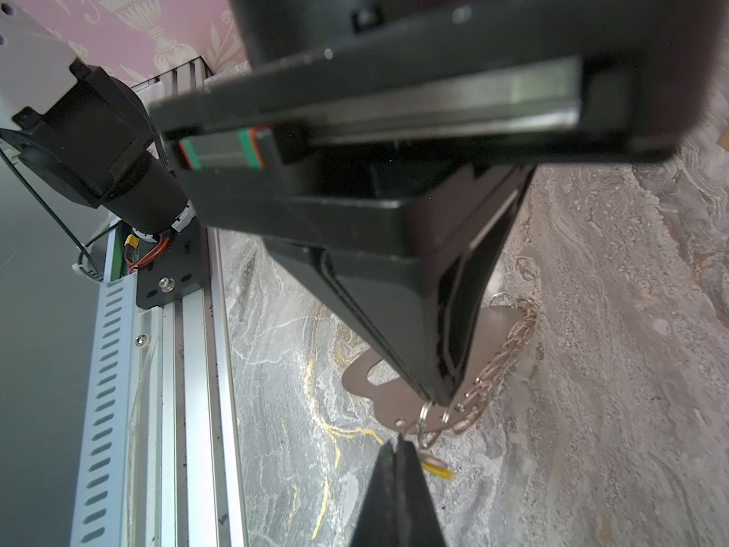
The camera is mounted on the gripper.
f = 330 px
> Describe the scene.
A black robotic gripper reaches down over a grey marbled surface, near a flat brownish-grey piece with a metal chain. A metal rail with slots runs along the left, with a black device and some coloured wires mounted by it. A pink patterned surface shows at the top left.
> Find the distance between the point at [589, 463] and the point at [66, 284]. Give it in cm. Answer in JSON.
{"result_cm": 50.4}
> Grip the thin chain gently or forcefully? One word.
Gently
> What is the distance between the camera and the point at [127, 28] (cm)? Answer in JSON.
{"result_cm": 51.0}
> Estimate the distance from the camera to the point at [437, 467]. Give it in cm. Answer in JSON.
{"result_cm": 20.9}
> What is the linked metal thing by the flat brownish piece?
A metal chain
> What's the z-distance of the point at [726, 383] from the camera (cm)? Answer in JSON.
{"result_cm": 18.3}
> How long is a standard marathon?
A standard marathon is about 42.2 kilometres long.
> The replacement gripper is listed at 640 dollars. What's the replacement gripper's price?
The replacement gripper is listed at 640 dollars.
